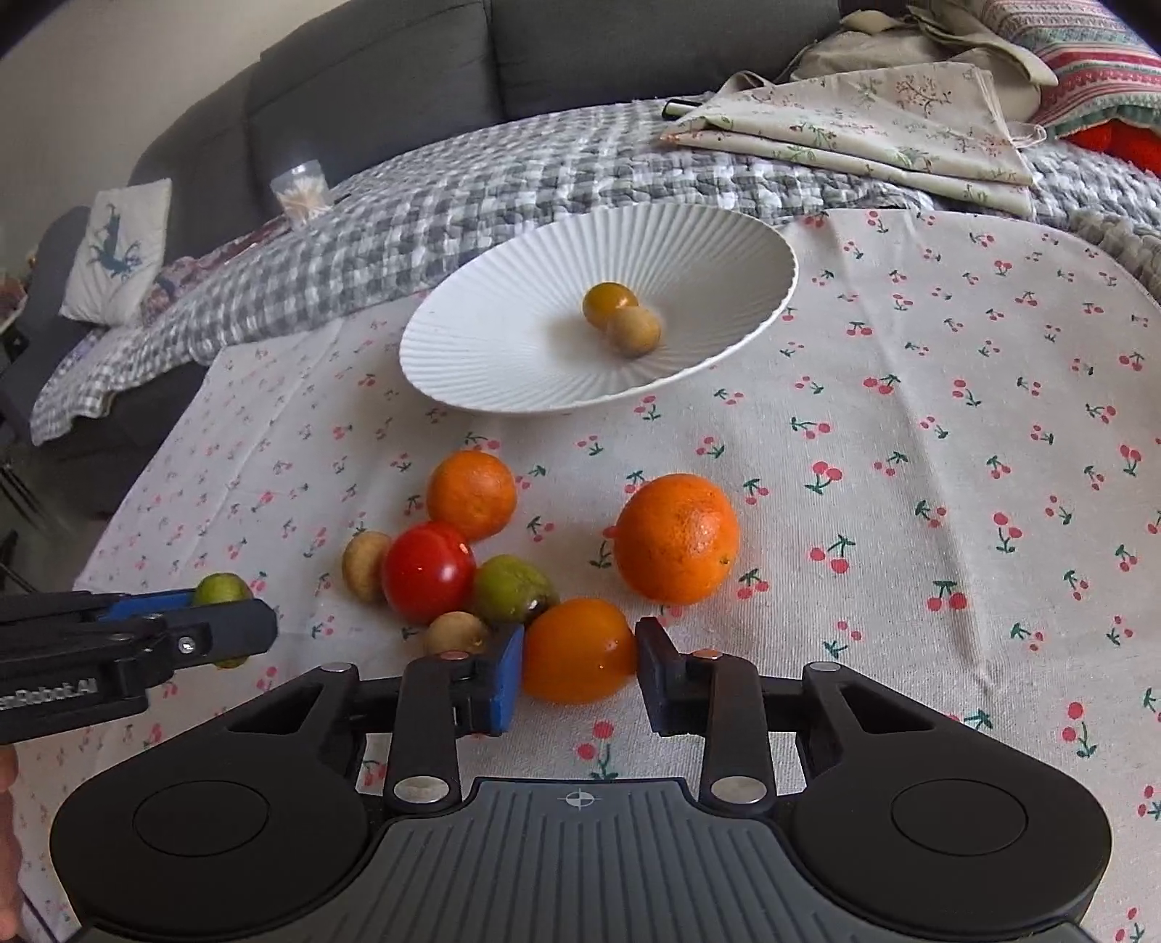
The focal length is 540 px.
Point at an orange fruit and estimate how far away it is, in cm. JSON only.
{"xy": [675, 545], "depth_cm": 16.0}
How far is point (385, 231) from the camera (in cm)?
42.2
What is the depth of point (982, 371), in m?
0.21
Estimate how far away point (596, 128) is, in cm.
51.2
